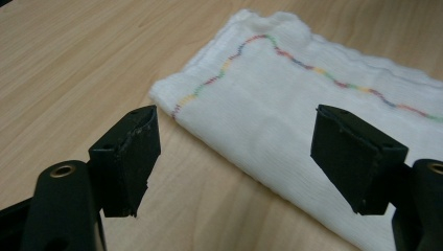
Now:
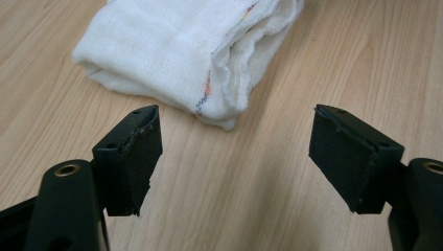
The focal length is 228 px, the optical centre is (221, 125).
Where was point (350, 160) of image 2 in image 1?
on the gripper
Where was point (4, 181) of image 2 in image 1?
hidden
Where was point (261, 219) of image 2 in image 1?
out of view
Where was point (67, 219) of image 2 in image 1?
on the gripper
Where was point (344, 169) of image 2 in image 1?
on the gripper
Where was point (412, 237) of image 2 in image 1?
on the gripper
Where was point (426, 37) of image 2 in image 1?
out of view
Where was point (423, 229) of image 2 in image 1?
on the gripper
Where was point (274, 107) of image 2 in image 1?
hidden
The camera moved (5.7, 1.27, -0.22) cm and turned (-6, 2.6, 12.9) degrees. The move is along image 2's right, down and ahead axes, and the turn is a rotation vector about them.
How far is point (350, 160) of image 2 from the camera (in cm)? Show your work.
In image 1: it moves with the camera, so can't triangulate
Depth: about 7.9 cm
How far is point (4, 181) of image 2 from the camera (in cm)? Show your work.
In image 1: hidden, so can't triangulate
Depth: about 15.9 cm
